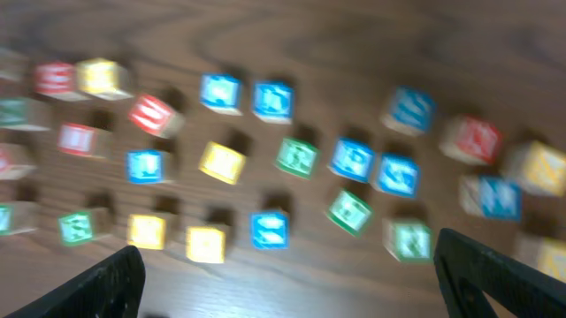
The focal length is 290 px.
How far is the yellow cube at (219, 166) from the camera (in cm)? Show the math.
Actual size: about 3.1 cm
Endpoints: (215, 178), (228, 148)
Size in the image = sqrt((228 - 215)^2 + (178 - 148)^2) = 33 px
Depth = focal length * actual size / size in the image = 290 * 3.1 / 33 = 27.2 cm
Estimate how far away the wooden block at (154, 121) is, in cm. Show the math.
Actual size: about 3.3 cm
Endpoints: (148, 132), (165, 103)
Size in the image = sqrt((165 - 148)^2 + (132 - 103)^2) = 34 px
Depth = focal length * actual size / size in the image = 290 * 3.3 / 34 = 28.1 cm
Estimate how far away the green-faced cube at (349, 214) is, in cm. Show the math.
Actual size: about 3.0 cm
Endpoints: (341, 226), (360, 199)
Size in the image = sqrt((360 - 341)^2 + (226 - 199)^2) = 33 px
Depth = focal length * actual size / size in the image = 290 * 3.0 / 33 = 26.4 cm
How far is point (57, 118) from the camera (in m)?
0.323
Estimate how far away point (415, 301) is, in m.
0.277
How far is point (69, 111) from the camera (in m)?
0.322
